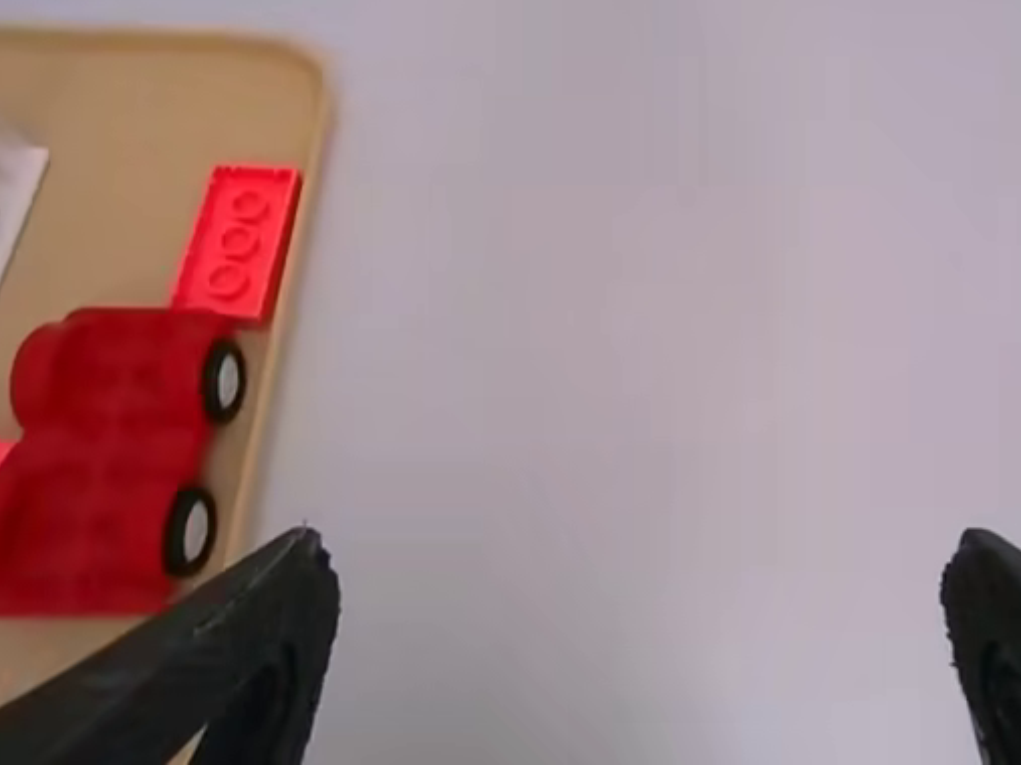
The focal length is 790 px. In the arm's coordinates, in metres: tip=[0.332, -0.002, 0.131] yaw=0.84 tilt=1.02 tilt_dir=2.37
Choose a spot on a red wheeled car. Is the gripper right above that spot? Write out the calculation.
Red wheeled car: pixel (109, 451)
Going straight down, the gripper lands at: (597, 695)
Gap right in the image ≈ -0.146 m
Gap up in the image ≈ 0.061 m
Image right, in the arm's axes = (cos(yaw), sin(yaw)) = (cos(0.84), sin(0.84)) = (0.667, 0.745)
Image up, in the arm's axes = (-sin(yaw), cos(yaw)) = (-0.745, 0.667)
Move = gap right · image right + gap up · image up = -0.146 · (0.667, 0.745) + 0.061 · (-0.745, 0.667) = (-0.143, -0.068) m
New position = tip + move = (0.332, -0.002) + (-0.143, -0.068) = (0.189, -0.070) m
Distance to move = √((-0.143)² + (-0.068)²) = 0.158 m
Lined up (within 0.02 m)? 0.158 ≥ 0.02, so no
